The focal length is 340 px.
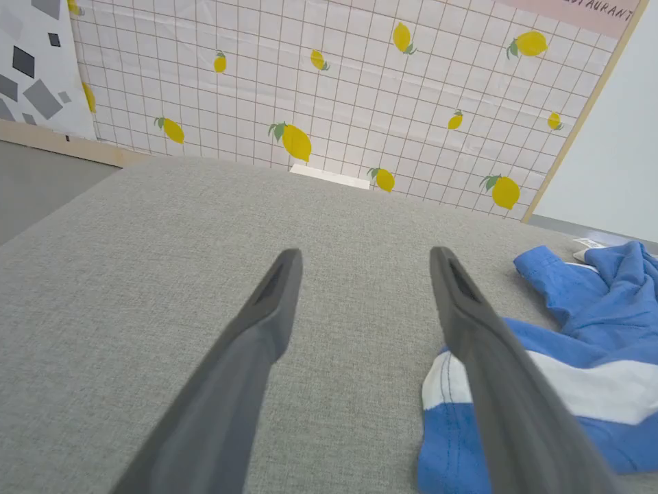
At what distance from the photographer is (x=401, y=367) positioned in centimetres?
21.6

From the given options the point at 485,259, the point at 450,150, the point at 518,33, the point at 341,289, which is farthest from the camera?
the point at 450,150

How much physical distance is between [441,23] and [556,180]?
25.66 inches

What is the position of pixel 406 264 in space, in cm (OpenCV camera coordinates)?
(6.9, 1.5, 30.2)

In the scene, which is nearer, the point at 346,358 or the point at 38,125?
the point at 346,358

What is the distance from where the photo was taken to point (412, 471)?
6.79 inches

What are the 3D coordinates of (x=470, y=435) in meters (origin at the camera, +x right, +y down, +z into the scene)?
(0.077, 0.104, 0.183)

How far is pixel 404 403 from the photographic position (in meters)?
0.199

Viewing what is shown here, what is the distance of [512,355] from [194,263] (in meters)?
0.248

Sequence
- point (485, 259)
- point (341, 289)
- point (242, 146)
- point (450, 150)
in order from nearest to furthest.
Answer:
point (341, 289) → point (485, 259) → point (450, 150) → point (242, 146)

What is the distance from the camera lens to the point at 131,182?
0.374 m

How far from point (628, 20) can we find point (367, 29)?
56.1 cm

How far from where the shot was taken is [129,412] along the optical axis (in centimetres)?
17.9

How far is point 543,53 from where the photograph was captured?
70.0cm

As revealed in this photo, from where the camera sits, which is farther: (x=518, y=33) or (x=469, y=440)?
(x=518, y=33)

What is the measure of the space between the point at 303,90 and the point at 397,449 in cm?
82.1

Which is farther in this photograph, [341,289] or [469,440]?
[341,289]

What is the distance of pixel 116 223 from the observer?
12.11 inches

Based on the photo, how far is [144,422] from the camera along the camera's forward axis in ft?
0.578

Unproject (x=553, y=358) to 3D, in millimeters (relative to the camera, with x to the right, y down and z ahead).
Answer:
(143, 71, 208)

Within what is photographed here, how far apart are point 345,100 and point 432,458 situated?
80.6 cm

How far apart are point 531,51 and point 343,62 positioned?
425mm

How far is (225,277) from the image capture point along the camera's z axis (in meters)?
0.261
